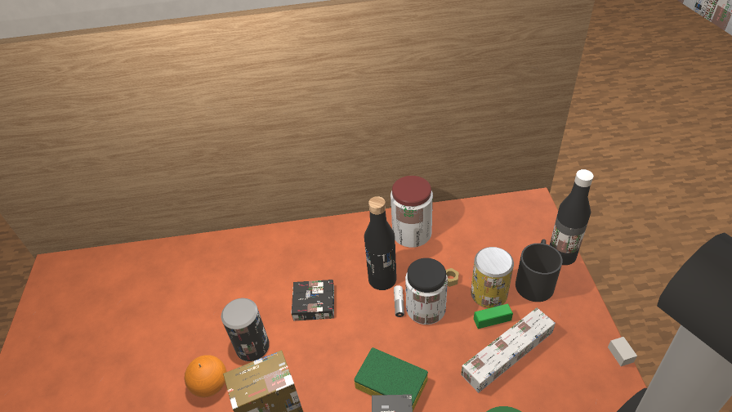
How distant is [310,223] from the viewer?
1329 mm

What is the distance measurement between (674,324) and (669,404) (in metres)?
1.372

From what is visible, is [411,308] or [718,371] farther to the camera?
[411,308]

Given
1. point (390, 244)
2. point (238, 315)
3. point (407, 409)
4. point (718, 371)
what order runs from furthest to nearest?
point (390, 244), point (238, 315), point (407, 409), point (718, 371)

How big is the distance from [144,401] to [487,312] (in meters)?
0.662

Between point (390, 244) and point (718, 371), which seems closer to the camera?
point (718, 371)

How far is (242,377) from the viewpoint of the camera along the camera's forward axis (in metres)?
0.875

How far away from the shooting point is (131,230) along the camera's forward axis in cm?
129.8

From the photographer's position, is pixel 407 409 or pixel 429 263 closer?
pixel 407 409

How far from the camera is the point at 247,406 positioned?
852mm

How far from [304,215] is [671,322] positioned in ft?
4.395

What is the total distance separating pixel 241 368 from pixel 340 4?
0.624m

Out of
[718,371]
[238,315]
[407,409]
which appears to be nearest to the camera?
[718,371]

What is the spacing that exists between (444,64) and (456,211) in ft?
1.231

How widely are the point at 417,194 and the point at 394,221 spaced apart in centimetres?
9.2

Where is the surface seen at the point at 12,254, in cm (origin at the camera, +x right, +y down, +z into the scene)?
(-142.9, 19.7, 229.4)

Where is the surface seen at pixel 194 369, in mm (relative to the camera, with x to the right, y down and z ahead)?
(-304, 289, 1007)

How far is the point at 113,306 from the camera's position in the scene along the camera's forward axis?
1.197 m

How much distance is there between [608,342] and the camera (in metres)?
1.065

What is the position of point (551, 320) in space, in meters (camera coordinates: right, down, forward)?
(0.348, 0.214, 1.066)

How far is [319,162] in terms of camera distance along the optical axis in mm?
1220

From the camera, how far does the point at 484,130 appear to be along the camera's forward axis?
1.212m

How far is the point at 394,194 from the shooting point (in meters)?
1.175
